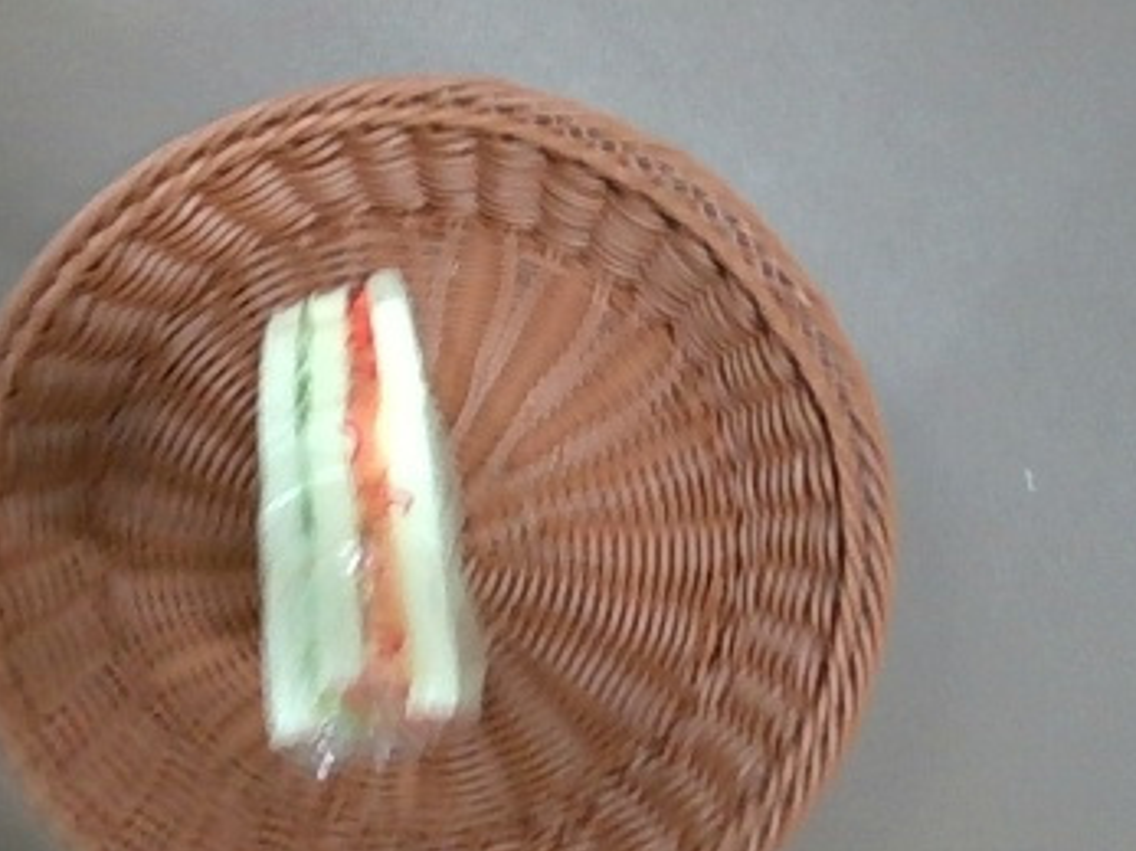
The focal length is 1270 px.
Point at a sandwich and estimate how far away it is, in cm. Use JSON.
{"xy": [368, 518], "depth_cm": 35.5}
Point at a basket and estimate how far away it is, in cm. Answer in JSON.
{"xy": [754, 659], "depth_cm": 41.6}
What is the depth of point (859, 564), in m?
0.39
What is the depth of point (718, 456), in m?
0.42
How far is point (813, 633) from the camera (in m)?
0.40
